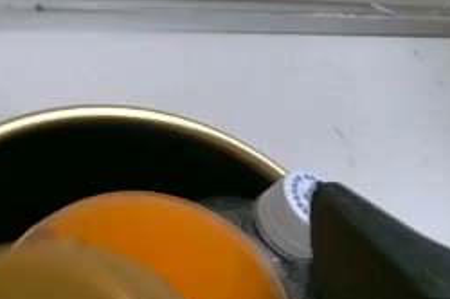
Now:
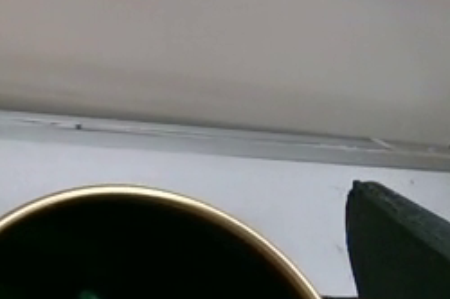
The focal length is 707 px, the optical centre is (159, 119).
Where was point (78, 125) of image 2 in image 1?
[38, 5]
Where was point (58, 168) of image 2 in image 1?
[16, 59]
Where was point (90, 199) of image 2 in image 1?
[41, 127]
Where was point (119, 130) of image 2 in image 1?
[85, 10]
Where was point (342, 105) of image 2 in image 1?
out of view
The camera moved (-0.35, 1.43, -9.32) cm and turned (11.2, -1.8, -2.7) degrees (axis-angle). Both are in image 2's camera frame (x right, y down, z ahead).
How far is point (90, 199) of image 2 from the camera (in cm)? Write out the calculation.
Same point in image 1: (41, 127)
Lens distortion: small
With the camera's turn undone = (41, 127) rotated by (-11.2, 1.8, 2.7) degrees = (58, 262)
Parallax in y = 262 - 199 = 63 px
Pixels from centre = 262 - 119 = 143 px
Depth = (focal length * move down - pixels from centre * move ahead) / parallax = (707 * 1.43 - 143 * (-9.32)) / 63 = (1011.01 - (-1332.76)) / 63 = 2343.77 / 63 = 37.2 cm
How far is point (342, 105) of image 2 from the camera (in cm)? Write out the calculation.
Same point in image 1: out of view, so can't triangulate
Depth ~ 85.4 cm
